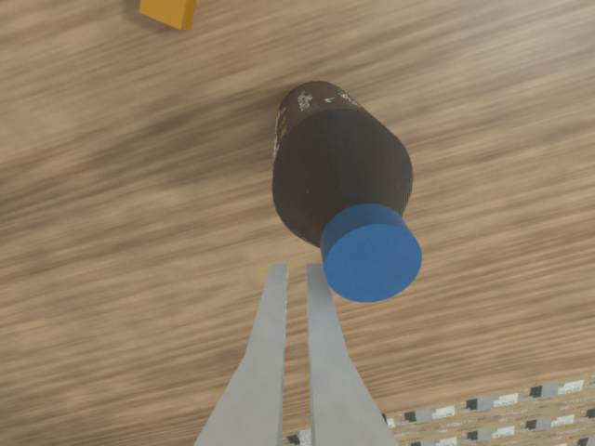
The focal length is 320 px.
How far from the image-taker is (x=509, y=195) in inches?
11.89

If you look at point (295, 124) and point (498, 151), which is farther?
point (498, 151)

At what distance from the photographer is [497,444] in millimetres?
1885

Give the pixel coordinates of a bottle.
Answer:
(338, 177)

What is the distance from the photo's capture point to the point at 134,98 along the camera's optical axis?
0.25 meters

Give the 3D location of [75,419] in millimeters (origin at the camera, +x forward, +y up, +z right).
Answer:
(449, -273, -308)

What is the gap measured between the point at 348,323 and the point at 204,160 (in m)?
0.24

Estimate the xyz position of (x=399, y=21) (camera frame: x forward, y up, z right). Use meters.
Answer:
(0.229, 0.142, 0.072)

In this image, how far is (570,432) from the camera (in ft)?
6.07

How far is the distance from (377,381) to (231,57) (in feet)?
1.38

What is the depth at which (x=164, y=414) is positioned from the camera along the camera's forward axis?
1.483 ft

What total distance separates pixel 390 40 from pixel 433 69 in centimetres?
4.1

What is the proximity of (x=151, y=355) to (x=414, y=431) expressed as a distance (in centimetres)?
188.6

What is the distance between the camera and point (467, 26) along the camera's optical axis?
23.2 centimetres

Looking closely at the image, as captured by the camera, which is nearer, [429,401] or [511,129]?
[511,129]

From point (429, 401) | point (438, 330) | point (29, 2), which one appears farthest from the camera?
point (429, 401)

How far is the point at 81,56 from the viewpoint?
0.757 feet

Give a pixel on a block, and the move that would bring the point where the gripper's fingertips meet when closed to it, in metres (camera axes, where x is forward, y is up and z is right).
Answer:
(170, 12), offset (0.067, 0.148, -0.078)

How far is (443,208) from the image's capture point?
12.04 inches
